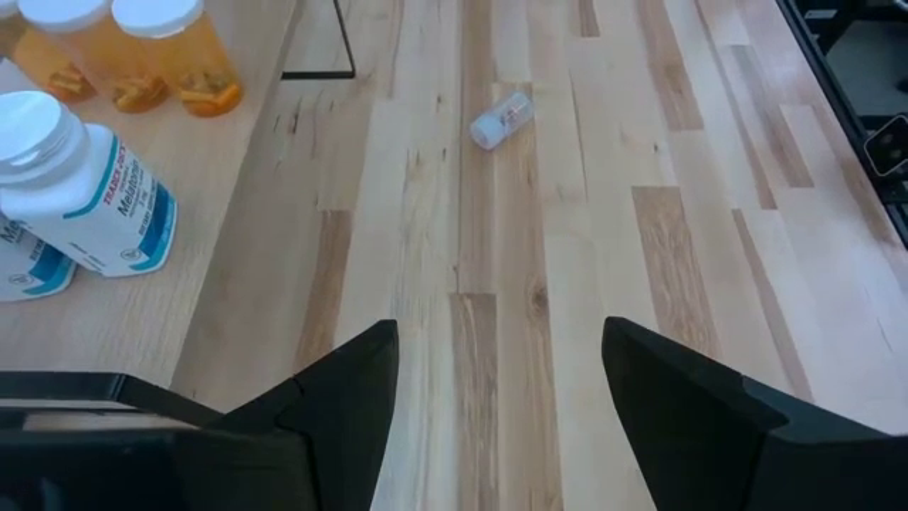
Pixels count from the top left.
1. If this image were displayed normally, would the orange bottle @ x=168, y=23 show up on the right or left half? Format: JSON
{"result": "left"}
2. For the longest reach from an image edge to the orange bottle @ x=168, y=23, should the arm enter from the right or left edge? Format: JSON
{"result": "right"}
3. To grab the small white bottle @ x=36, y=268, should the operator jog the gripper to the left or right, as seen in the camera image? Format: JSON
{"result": "left"}
